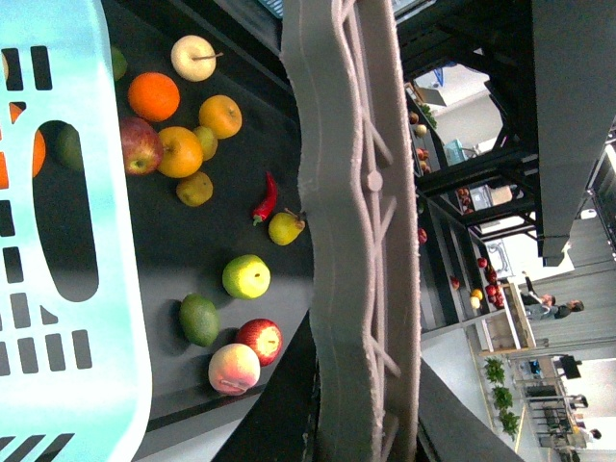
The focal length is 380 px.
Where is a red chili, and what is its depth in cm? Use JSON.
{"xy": [262, 212], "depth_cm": 75.4}
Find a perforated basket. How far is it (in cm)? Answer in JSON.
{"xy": [75, 375], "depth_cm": 22.9}
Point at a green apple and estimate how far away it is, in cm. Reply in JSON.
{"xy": [246, 276], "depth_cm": 61.8}
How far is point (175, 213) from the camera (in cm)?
60.6
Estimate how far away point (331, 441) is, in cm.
6.2
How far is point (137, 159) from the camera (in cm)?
50.5
